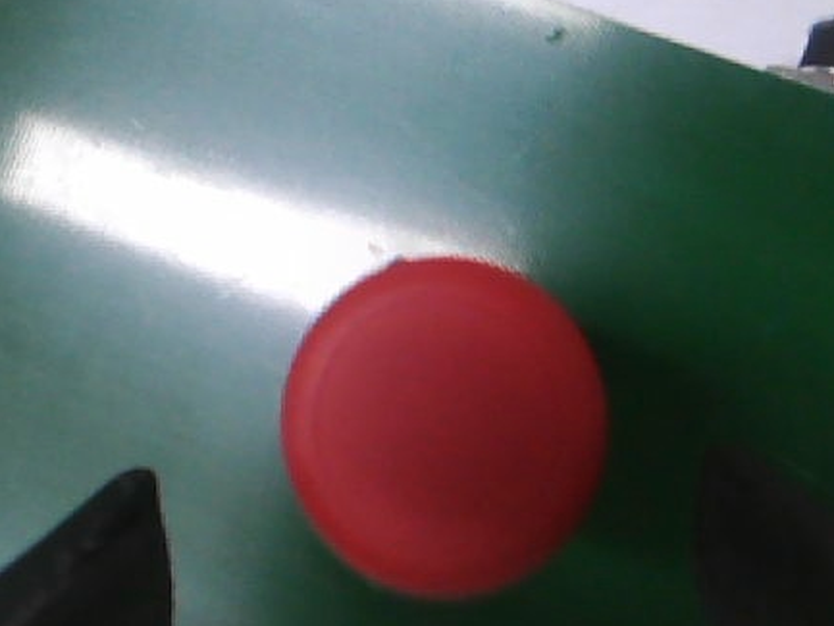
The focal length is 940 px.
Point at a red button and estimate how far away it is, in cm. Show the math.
Pixel: (447, 411)
Edges: (372, 277), (521, 577)
Apparent size = sqrt((521 - 372)**2 + (577 - 277)**2) = 335 px
Physical size ~ 4.3 cm
Depth = focal length * physical size / apparent size = 940 * 4.3 / 335 = 12.1 cm
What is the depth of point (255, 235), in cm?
19.0
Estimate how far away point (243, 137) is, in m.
0.192
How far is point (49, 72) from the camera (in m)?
0.196
